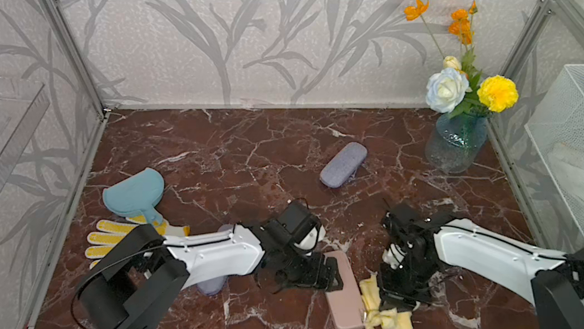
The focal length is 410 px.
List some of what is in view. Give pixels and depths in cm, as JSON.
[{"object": "glass flower vase", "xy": [455, 140], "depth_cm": 100.9}, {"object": "artificial flower bouquet", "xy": [475, 98], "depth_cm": 86.2}]
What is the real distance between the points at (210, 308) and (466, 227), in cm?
53.9
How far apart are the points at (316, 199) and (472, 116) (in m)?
0.421
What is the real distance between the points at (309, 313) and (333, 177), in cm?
33.3
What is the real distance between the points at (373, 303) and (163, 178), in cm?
58.5
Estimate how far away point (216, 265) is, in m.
0.570
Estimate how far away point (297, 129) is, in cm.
118.5
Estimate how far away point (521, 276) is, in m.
0.499
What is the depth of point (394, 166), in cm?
110.0
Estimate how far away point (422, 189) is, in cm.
105.7
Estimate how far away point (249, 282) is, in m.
0.899
